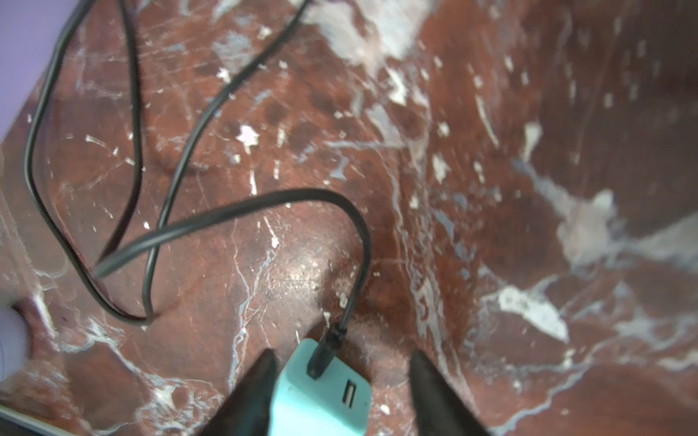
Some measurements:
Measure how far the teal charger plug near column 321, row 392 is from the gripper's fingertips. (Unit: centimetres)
1.7 centimetres
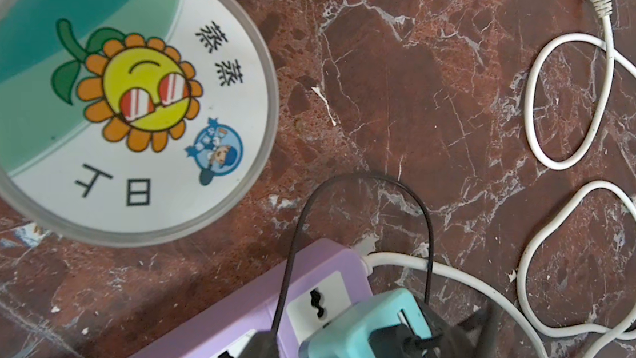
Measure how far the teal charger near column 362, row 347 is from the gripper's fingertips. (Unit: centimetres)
5.6 centimetres
